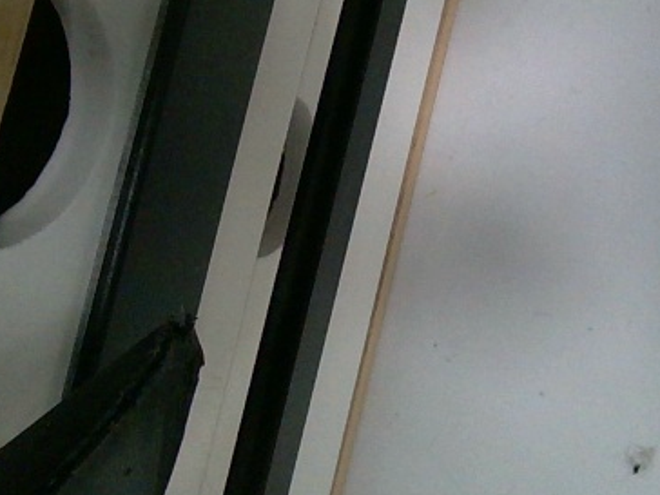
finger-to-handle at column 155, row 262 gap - 62 mm
